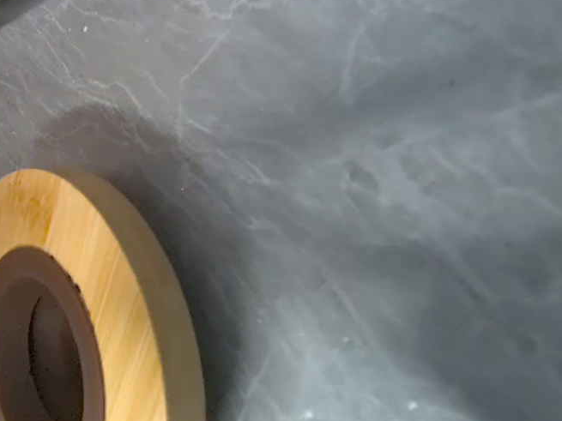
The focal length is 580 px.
| the spot at pixel 542,33 camera depth | 0.104 meters |
| distance from camera to the spot at pixel 119,95 | 0.160 meters |
| the spot at pixel 432,28 distance to camera | 0.113 meters |
| measured depth of the spot at pixel 275,270 | 0.136 meters |
| the spot at pixel 514,84 distance to camera | 0.107 meters |
| the spot at pixel 323,186 camera depth | 0.128 meters |
| range the spot at pixel 432,28 to the spot at pixel 275,270 | 0.057 meters |
